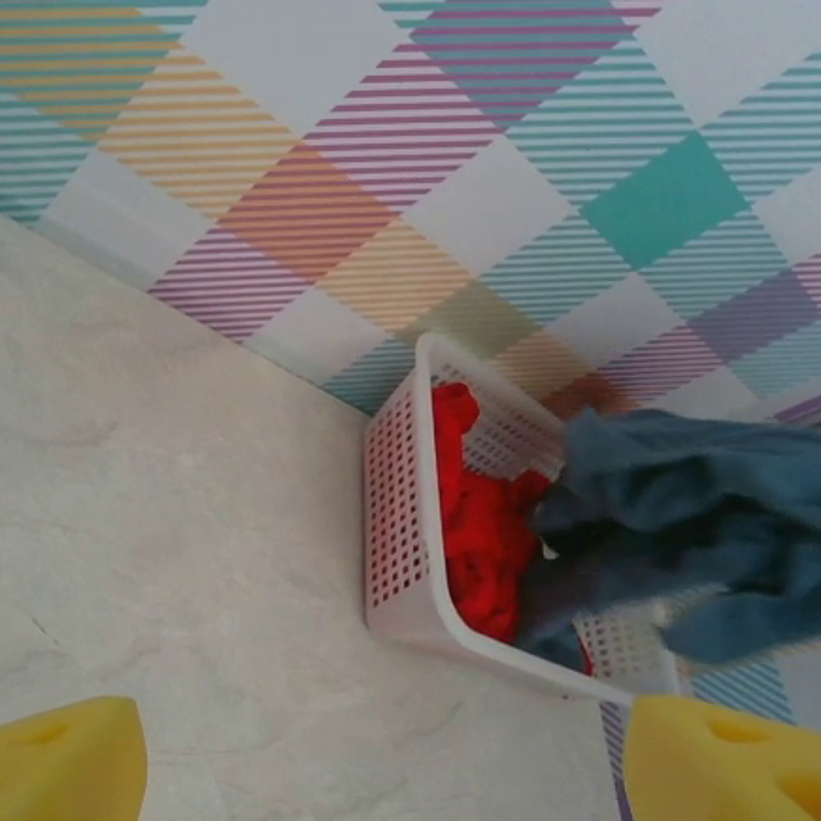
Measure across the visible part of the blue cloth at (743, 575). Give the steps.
Actual size ≈ 15.2 cm
Opposite edges: (737, 658), (756, 424)
Size in pixels = √((756 − 737)² + (658 − 424)²) = 235 px
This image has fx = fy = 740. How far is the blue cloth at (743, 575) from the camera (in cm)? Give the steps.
Depth = focal length × actual size ÷ size in pixels = 740 × 15.2 ÷ 235 = 47.9 cm
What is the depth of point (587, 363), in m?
0.66
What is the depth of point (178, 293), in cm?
54.5
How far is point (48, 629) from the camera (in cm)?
38.2
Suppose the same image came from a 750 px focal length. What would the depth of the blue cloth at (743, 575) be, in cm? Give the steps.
Depth = focal length × actual size ÷ size in pixels = 750 × 15.2 ÷ 235 = 48.5 cm
